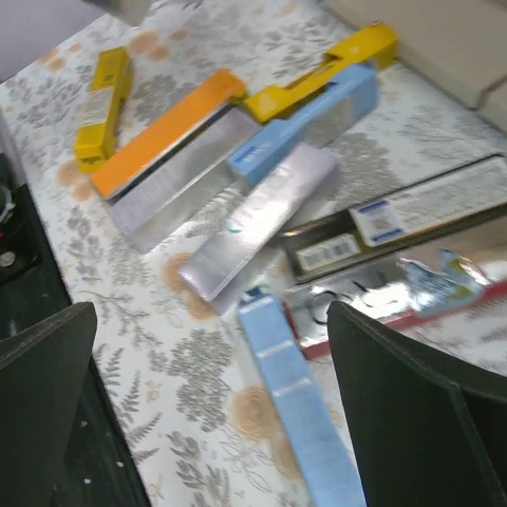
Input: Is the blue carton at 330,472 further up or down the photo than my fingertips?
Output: down
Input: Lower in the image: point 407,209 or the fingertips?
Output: the fingertips
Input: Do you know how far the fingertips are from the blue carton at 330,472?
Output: 18.4 cm
